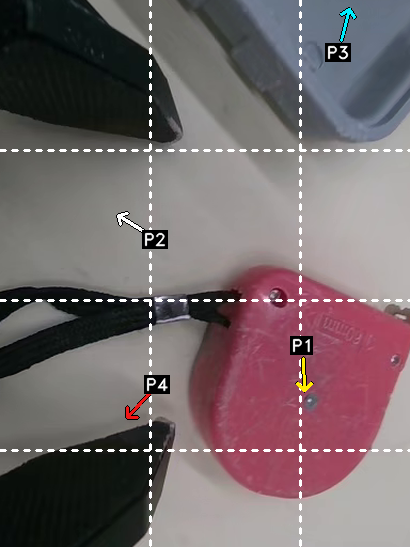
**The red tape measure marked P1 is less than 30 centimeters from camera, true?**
Yep.

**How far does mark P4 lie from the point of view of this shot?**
Around 10.5 centimeters.

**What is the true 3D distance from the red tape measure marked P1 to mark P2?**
Around 6.5 centimeters.

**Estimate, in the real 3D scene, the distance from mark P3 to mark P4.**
Around 12.1 centimeters.

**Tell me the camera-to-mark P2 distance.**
Around 9.8 centimeters.

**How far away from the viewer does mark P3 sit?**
Around 10.8 centimeters.

